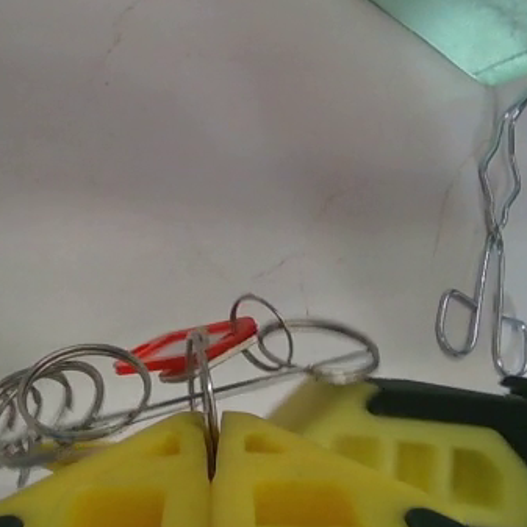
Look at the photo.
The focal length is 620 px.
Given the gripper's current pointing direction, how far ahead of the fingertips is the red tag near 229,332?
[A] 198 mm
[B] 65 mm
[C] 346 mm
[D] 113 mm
A
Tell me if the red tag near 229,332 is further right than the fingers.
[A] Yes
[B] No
A
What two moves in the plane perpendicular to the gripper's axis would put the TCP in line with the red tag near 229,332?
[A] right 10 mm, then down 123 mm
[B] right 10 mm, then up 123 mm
A
